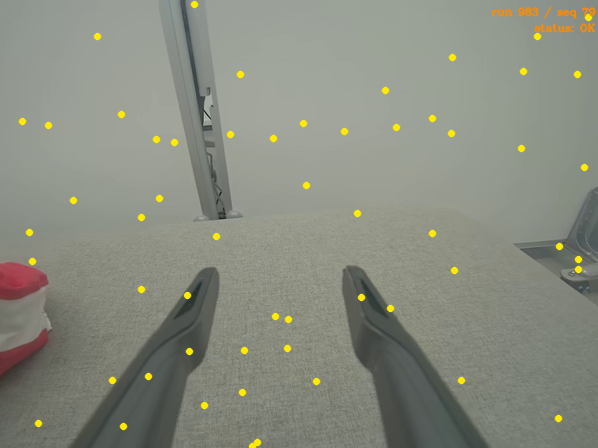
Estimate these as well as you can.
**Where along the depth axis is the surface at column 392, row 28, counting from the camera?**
That's 0.613 meters.

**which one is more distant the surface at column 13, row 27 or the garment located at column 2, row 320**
the surface at column 13, row 27

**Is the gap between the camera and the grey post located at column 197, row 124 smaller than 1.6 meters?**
Yes.

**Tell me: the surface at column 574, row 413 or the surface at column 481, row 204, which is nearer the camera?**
Going with the surface at column 574, row 413.

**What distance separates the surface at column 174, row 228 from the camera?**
0.378 meters or so.

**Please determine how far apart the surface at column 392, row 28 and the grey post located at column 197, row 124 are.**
About 0.417 meters, straight-line.

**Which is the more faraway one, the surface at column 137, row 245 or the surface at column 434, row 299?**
The surface at column 137, row 245 is further away.

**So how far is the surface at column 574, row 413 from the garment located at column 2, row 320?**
Somewhere around 0.333 meters.

